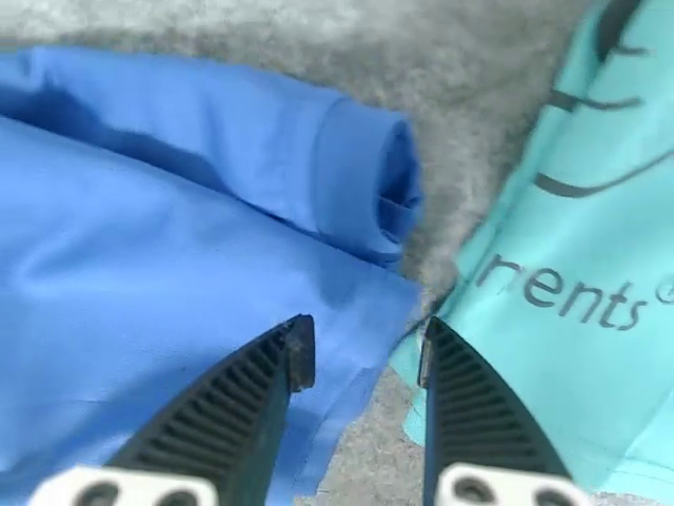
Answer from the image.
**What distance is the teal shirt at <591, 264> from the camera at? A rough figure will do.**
149 millimeters

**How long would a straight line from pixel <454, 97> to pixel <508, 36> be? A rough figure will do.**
22 millimeters

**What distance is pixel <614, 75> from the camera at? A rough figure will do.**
127 millimeters

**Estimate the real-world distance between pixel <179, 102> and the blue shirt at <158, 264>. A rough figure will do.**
46 millimeters

